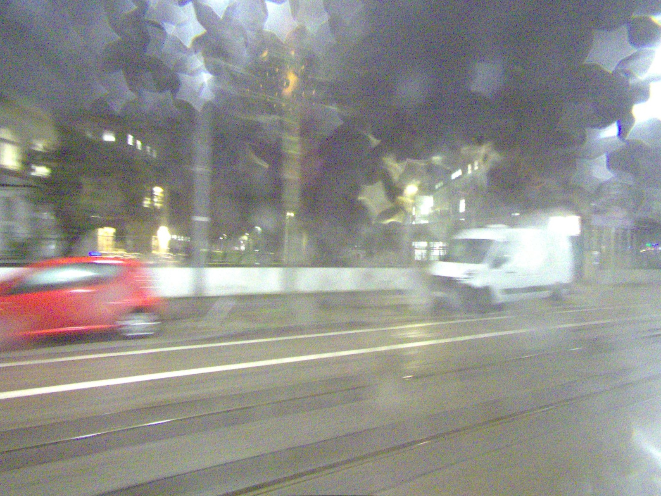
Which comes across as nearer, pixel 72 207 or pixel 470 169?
pixel 72 207

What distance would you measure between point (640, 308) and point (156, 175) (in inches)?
716

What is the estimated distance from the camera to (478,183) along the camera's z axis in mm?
63879

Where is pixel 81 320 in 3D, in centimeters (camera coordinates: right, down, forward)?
(-427, 119, 702)

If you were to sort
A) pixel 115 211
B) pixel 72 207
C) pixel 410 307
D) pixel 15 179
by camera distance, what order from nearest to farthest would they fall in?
pixel 410 307
pixel 115 211
pixel 72 207
pixel 15 179

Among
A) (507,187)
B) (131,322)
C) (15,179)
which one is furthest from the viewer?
(507,187)

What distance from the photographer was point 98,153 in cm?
1632

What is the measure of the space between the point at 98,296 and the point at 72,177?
9475 millimetres

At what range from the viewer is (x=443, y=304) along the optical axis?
11.9 meters

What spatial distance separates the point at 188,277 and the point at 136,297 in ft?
16.1

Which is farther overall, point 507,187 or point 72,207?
point 507,187

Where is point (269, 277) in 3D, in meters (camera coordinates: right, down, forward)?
(-2.03, 0.96, 13.56)

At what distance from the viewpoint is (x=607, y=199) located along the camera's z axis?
2511cm

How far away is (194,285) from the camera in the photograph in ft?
40.0

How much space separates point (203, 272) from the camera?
40.8 feet

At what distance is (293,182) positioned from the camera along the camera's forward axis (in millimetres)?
9605

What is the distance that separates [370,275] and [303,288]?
2898 mm

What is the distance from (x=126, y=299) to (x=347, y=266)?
29.0ft

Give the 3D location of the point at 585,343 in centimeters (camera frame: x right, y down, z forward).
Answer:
(453, 163, 715)

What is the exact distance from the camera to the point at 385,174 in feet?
81.2

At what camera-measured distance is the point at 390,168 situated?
72.7 feet

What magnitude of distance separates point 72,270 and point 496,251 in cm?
1057

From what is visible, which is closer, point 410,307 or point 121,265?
point 121,265
